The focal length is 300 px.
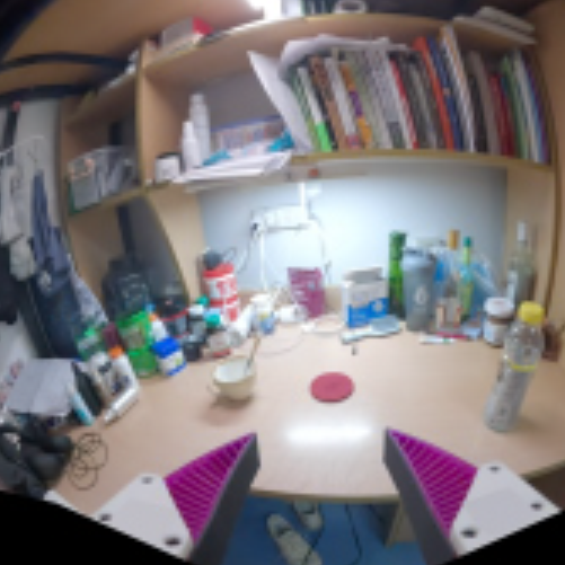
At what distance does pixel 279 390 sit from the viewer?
606 mm

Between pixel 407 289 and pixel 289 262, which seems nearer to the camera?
pixel 407 289

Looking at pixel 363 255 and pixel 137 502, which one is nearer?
pixel 137 502

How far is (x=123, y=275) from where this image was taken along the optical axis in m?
0.862

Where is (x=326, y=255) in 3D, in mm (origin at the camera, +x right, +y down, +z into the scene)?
(151, -97, 1024)

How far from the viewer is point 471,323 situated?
715mm

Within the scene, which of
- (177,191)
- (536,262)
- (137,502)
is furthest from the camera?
(177,191)

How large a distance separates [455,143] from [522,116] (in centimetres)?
23.0

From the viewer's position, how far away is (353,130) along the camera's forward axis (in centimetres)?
55.9

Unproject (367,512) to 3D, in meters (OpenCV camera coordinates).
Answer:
(0.323, 0.940, 0.906)

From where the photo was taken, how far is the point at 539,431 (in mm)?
325

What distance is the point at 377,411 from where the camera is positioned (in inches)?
19.59

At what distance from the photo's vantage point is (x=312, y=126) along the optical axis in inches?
23.64

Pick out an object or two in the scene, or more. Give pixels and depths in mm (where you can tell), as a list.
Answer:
- shelf (340, 167)
- hanging bags (1, 282)
- clear bottle (515, 370)
- red coaster (333, 387): 580 mm

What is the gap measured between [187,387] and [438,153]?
769 mm

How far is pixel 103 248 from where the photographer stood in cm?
94.9

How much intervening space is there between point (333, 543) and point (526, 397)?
0.922 metres

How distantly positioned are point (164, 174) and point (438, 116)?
0.639 m
